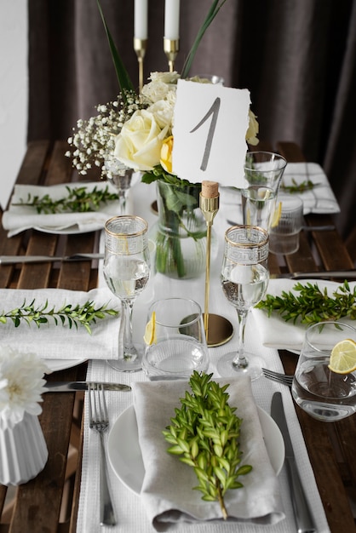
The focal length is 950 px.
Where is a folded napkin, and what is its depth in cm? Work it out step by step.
Location: (181, 477)
Edges: (132, 385), (275, 523)
Size in the image = √((275 - 132)² + (523 - 385)²) = 199 px
True size ≈ 23.2 cm
Depth = focal length · true size / size in the image = 950 · 23.2 / 199 = 110.8 cm
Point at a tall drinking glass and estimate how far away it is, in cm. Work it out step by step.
Location: (127, 277)
Edges: (125, 215), (129, 370)
Size in the image = √((129 - 125)² + (370 - 215)²) = 155 px
True size ≈ 21.7 cm
Depth = focal length · true size / size in the image = 950 · 21.7 / 155 = 133.0 cm
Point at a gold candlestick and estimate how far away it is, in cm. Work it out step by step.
Location: (211, 321)
Edges: (208, 181), (216, 345)
Size in the image = √((216 - 208)² + (345 - 181)²) = 164 px
True size ≈ 24.5 cm
Depth = focal length · true size / size in the image = 950 · 24.5 / 164 = 141.9 cm
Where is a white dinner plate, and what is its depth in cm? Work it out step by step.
Location: (133, 455)
Edges: (107, 451), (283, 441)
Size in the image = √((283 - 107)² + (451 - 441)²) = 176 px
True size ≈ 21.7 cm
Depth = focal length · true size / size in the image = 950 · 21.7 / 176 = 117.1 cm
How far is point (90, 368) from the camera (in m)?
1.35
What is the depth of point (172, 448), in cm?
113.2
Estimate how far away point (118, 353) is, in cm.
135.1
